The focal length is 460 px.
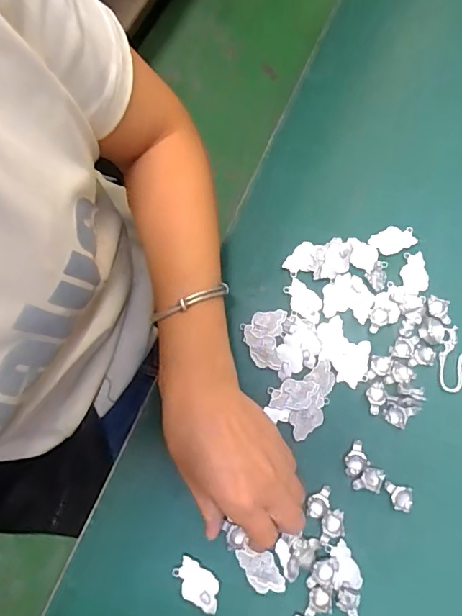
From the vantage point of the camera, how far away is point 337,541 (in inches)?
13.61

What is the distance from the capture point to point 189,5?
129.8cm

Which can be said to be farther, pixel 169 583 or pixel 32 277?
pixel 169 583

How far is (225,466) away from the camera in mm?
298

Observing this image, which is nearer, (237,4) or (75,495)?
(75,495)

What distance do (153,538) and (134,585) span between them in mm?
31

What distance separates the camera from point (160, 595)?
347 millimetres

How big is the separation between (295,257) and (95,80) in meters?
0.201

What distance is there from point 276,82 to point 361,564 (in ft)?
4.215

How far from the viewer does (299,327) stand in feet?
1.223

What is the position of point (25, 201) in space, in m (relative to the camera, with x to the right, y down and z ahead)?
(-0.103, -0.054, 0.233)

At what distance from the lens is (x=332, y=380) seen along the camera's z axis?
14.42 inches

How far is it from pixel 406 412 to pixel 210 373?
0.156 meters

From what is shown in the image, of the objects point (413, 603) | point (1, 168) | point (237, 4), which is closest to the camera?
point (1, 168)

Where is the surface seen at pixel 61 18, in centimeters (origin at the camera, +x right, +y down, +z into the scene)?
(-9.0, -15.3, 23.4)

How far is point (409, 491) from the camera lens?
1.140 ft

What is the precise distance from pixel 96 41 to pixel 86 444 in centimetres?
35.5

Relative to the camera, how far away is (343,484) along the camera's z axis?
35.2 centimetres

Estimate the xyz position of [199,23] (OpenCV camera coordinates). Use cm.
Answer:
(-9.4, -85.5, 131.1)

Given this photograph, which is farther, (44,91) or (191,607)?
(191,607)

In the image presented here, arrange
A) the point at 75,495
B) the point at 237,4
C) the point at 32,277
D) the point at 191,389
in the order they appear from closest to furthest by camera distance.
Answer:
the point at 32,277
the point at 191,389
the point at 75,495
the point at 237,4

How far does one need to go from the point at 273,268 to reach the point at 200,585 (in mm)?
235

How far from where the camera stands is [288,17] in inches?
49.25
